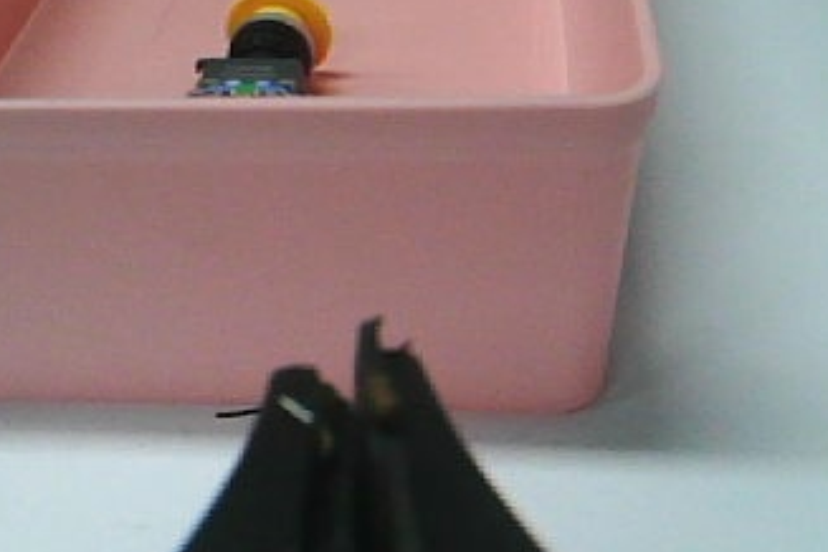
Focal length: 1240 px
Whether the button is to the gripper's right.
Answer: No
Figure out whether the pink bin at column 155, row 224 lies left or right of the hand.
Answer: left
How far does the TCP still need to travel forward to reach the level of the pink bin in millimeters?
Answer: 166
